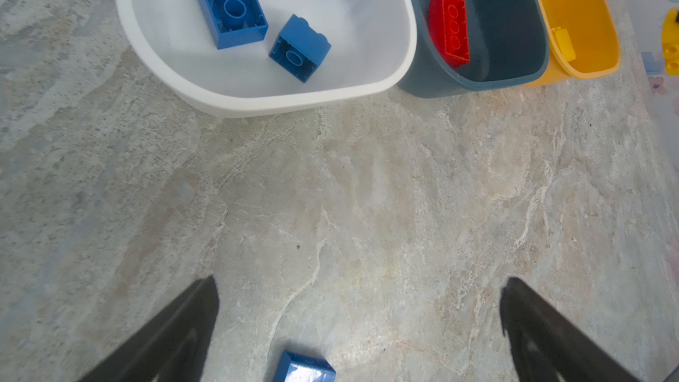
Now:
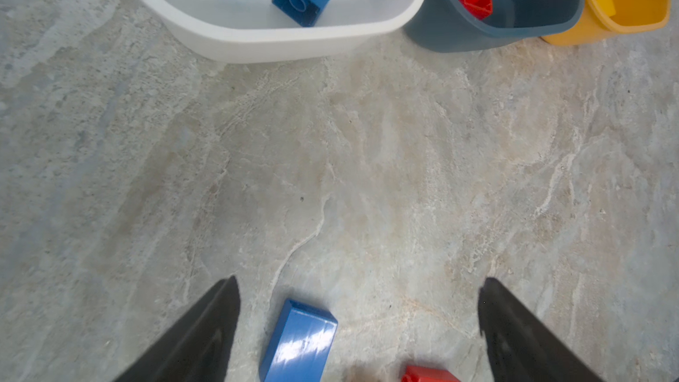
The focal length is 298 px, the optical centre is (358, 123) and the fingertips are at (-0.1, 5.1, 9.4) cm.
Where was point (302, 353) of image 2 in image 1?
out of view
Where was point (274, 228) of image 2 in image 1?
[272, 279]
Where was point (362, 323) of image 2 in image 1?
[358, 369]
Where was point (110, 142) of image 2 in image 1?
[108, 201]
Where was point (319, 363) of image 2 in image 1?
out of view
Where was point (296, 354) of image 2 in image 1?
out of view
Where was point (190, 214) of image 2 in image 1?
[188, 270]
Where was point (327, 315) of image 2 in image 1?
[324, 364]
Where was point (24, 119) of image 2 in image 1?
[19, 183]
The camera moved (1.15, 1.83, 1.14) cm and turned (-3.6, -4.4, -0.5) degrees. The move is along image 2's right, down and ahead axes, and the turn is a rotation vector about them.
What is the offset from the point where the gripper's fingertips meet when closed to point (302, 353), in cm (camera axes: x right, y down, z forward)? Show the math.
Same point in image 1: out of view, so can't triangulate
Estimated depth ≈ 16.8 cm
Right of the camera ≈ -3.2 cm
Down from the camera ≈ 12.2 cm
Offset = (right, down, depth) - fingertips = (-3.2, 12.2, 16.8) - (-0.1, 5.1, 9.4) = (-3.1, 7.1, 7.4) cm
Would the fingertips close on that exact spot? no
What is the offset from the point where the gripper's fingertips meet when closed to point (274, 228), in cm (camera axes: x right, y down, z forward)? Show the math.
Same point in image 1: (272, 279)
Lens distortion: small, but non-square pixels can throw off triangulation
Estimated depth ≈ 18.6 cm
Right of the camera ≈ -5.2 cm
Down from the camera ≈ 6.1 cm
Offset = (right, down, depth) - fingertips = (-5.2, 6.1, 18.6) - (-0.1, 5.1, 9.4) = (-5.1, 1.0, 9.2) cm
Would the fingertips close on that exact spot? no
